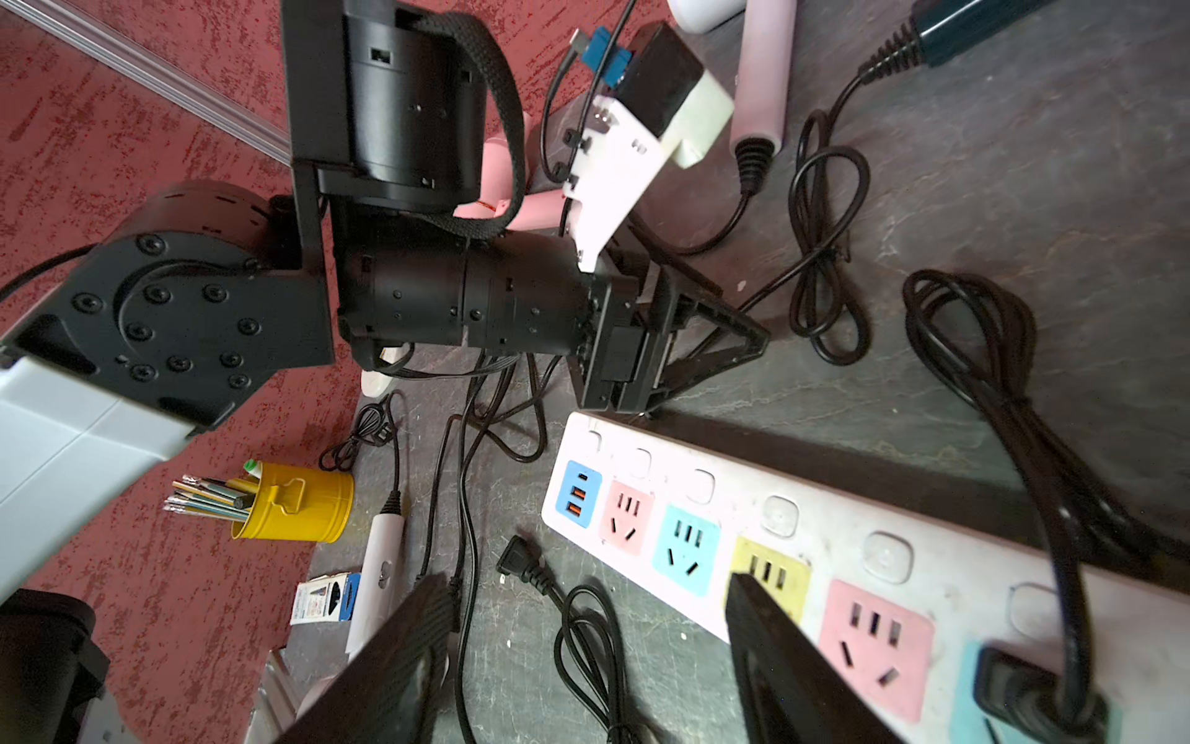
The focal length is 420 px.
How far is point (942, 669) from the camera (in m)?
0.145
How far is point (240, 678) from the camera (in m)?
0.625
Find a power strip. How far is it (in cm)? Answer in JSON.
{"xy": [902, 590], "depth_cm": 15.7}
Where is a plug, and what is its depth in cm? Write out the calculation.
Position in the image: (518, 564)
Edges: (504, 551), (548, 575)
Span in pixels = √((548 − 504)² + (575 − 551)²) = 50 px
Actual span ≈ 3.8 cm
Depth = focal length × actual span ÷ span in pixels = 420 × 3.8 ÷ 50 = 31.9 cm
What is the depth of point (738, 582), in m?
0.089
